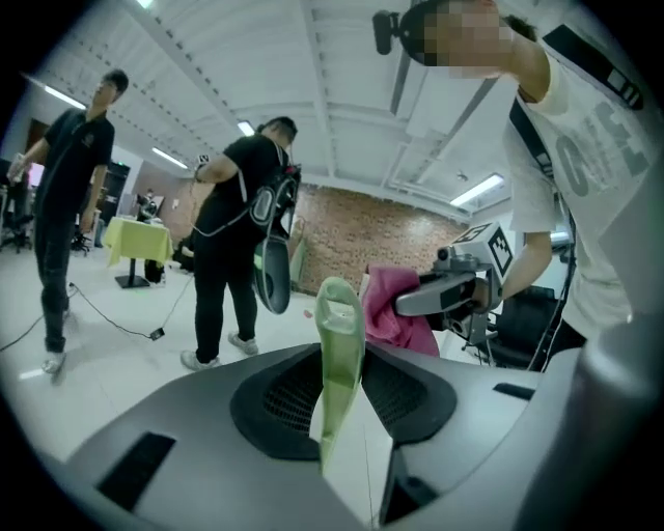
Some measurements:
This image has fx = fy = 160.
Operator: What's the camera's distance to the point at (378, 212)?
Robot: 3.30 metres
Operator: Nearer to camera: the point at (348, 148), or the point at (342, 204)?
Robot: the point at (348, 148)
Operator: which is deeper the point at (445, 149) or the point at (214, 216)
Robot: the point at (445, 149)
Operator: Which is the more distant of the point at (403, 259) and the point at (216, 360)?
Robot: the point at (403, 259)
Operator: Based on this photo, what's the distance between the point at (403, 259) and the point at (378, 212)?
Robot: 1.19 metres
